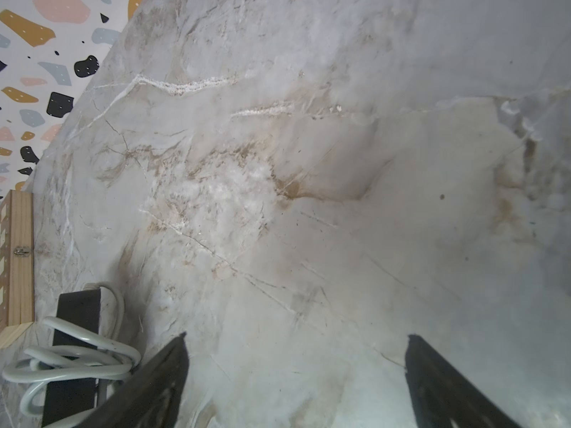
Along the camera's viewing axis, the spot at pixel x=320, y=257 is 6 inches out.
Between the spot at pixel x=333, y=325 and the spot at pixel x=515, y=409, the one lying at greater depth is the spot at pixel x=333, y=325.
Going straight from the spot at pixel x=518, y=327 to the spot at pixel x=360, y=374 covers 3 inches.
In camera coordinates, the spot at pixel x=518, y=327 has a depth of 4 inches.
